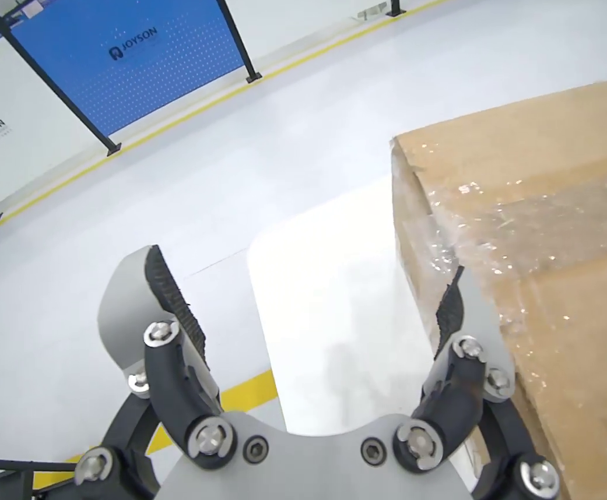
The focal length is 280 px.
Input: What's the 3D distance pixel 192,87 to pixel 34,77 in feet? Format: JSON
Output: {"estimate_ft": 3.7}
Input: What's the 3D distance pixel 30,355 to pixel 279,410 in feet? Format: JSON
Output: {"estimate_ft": 4.6}
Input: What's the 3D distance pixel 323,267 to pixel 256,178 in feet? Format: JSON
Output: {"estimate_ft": 4.6}
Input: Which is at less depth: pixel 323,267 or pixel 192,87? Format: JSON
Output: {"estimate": "pixel 323,267"}
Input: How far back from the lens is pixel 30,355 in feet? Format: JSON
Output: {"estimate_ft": 4.4}
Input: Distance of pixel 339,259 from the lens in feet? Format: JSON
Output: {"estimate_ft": 1.2}
